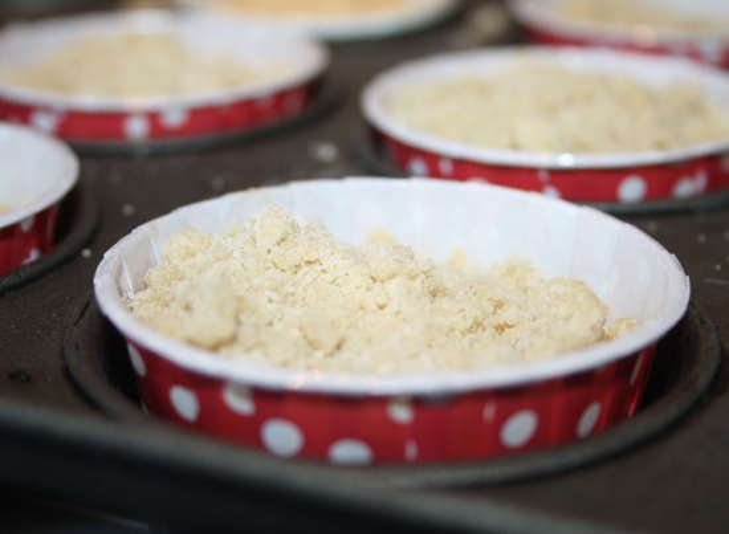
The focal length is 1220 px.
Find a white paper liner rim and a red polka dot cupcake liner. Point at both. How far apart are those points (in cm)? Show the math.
White paper liner rim: at (370, 379), depth: about 14.0 cm
Red polka dot cupcake liner: at (412, 396), depth: about 14.1 cm
Offset across the image: about 0.5 cm
Depth offset = 14.1 - 14.0 = 0.1 cm
Total distance = sqrt(offset across the image^2 + depth offset^2) = sqrt(0.5^2 + 0.1^2) = 0.5 cm
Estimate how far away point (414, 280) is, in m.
0.17
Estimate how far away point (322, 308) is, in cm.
16.6
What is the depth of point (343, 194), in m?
0.20
